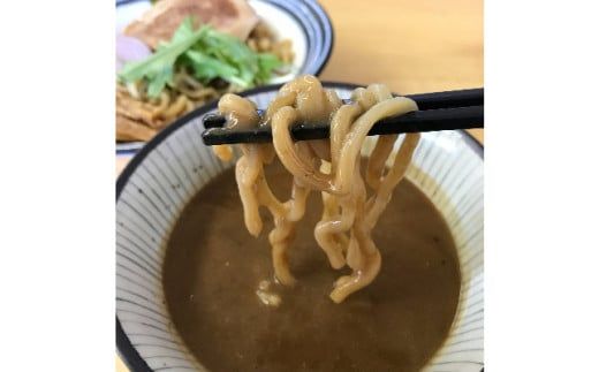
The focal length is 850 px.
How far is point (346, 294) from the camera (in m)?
0.388
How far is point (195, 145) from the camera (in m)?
0.439
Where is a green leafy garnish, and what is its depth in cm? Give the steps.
Pixel: (202, 60)
Opposite edges: (124, 65), (277, 58)
Size in the image = √((277 − 124)² + (65 − 58)²) = 153 px
Actual size ≈ 10.1 cm
Depth = focal length × actual size ÷ size in the image = 850 × 10.1 ÷ 153 = 56.1 cm
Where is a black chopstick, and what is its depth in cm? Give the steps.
Pixel: (414, 121)
Opposite edges: (202, 137), (483, 107)
Size in the image = √((483 − 202)² + (137 − 107)²) = 283 px
Actual size ≈ 10.9 cm
Depth = focal length × actual size ÷ size in the image = 850 × 10.9 ÷ 283 = 32.7 cm
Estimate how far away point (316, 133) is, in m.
0.326
